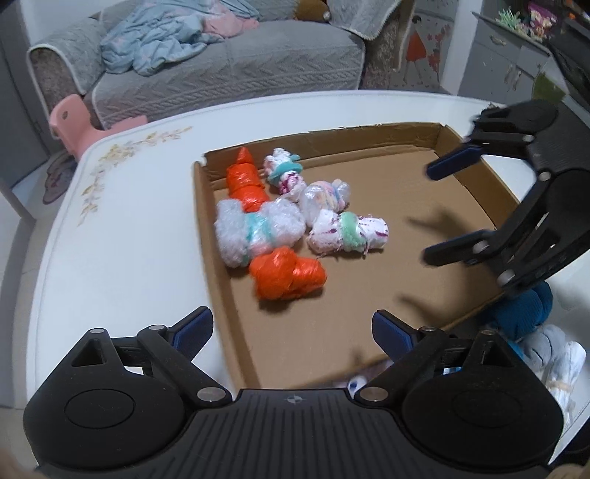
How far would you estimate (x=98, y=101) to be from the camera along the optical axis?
77.4cm

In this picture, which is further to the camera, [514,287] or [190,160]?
[190,160]

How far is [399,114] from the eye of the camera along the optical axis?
0.41 meters

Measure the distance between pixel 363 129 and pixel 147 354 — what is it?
31.3 cm

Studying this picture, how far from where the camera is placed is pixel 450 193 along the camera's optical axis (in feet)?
0.98

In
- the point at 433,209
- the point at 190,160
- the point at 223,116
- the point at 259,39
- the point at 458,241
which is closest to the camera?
the point at 458,241

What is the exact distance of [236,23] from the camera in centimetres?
97.4

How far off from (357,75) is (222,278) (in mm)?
1204

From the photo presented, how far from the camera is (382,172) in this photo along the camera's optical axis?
313 millimetres

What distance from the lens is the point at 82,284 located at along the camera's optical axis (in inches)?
9.30

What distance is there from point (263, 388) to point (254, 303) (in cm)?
7.1

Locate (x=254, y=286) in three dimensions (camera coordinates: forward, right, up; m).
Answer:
(0.232, -0.034, -0.033)

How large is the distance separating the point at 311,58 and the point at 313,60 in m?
0.01

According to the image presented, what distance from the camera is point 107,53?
78.7 centimetres

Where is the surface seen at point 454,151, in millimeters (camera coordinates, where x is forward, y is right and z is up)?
(186, 130, 78)

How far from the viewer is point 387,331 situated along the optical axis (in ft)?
0.40

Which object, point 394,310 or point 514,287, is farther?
point 394,310

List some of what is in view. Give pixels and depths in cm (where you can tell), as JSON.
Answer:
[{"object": "shallow cardboard tray", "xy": [390, 206], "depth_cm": 28.4}, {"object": "grey sofa", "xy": [229, 77], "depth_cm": 91.2}, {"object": "green band", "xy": [348, 234]}, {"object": "pink stool", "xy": [70, 114]}]
